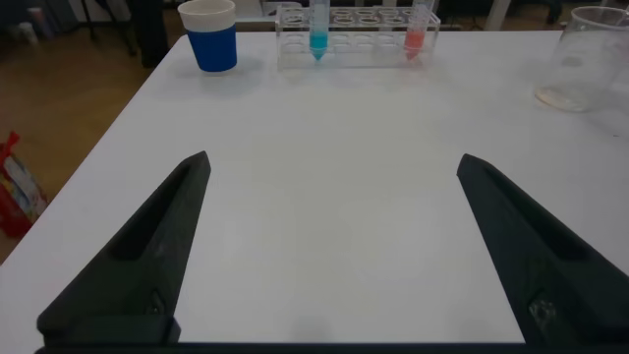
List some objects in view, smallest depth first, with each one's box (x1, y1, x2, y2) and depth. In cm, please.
1. clear beaker: [535, 6, 629, 112], 35.7 cm
2. blue and white cup: [178, 0, 237, 72], 42.5 cm
3. tube with red liquid: [404, 0, 434, 61], 45.3 cm
4. tube with blue liquid: [310, 0, 330, 61], 46.7 cm
5. clear tube rack: [275, 7, 440, 70], 57.6 cm

